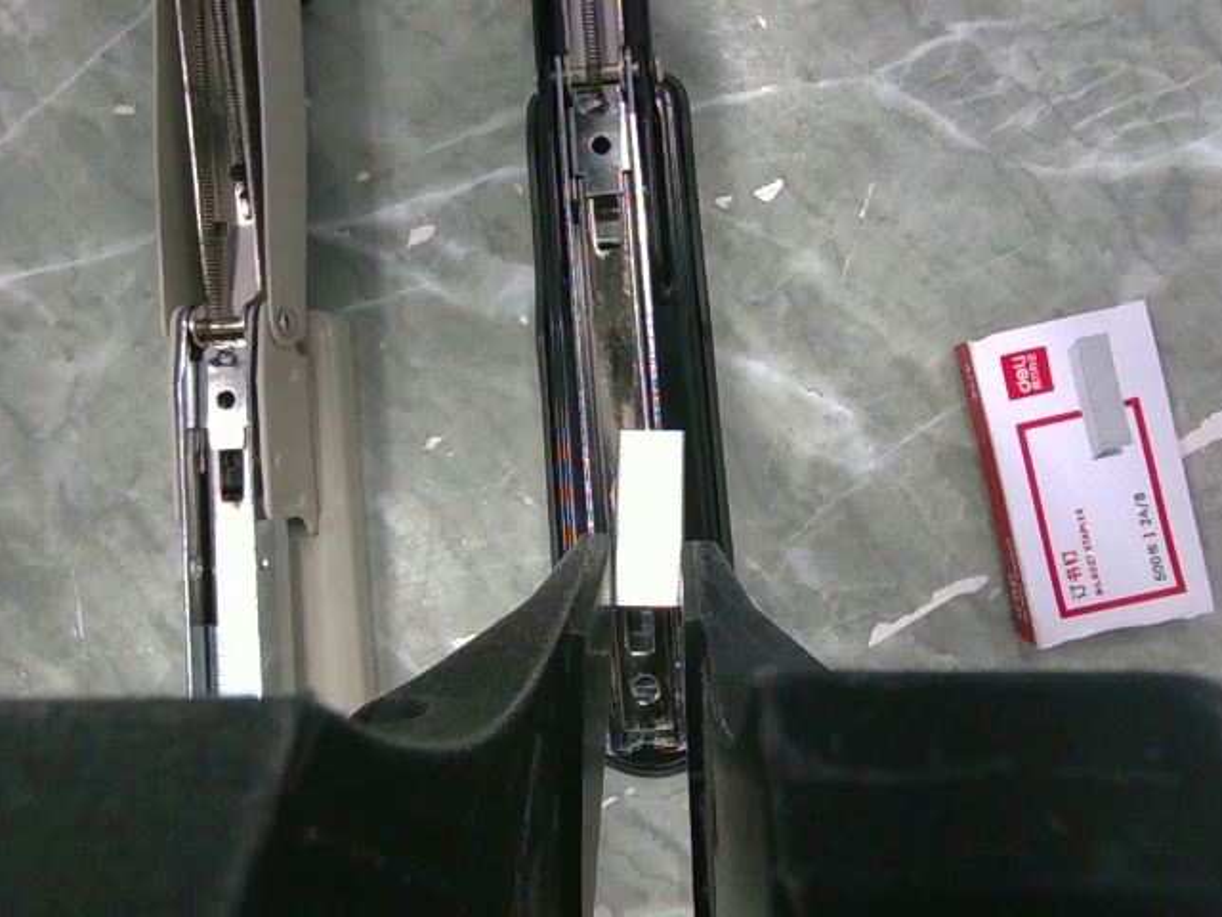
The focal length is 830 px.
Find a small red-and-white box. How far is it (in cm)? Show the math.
Position in the image: (1060, 377)
Endpoints: (1049, 321), (1118, 627)
Size in pixels = √((1118 - 1049)² + (627 - 321)²) = 314 px
Physical size ≈ 6.7 cm
Depth = focal length · physical size / size in pixels = 830 · 6.7 / 314 = 17.7 cm
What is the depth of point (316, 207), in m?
0.197
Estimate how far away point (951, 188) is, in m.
0.189
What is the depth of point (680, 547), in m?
0.139
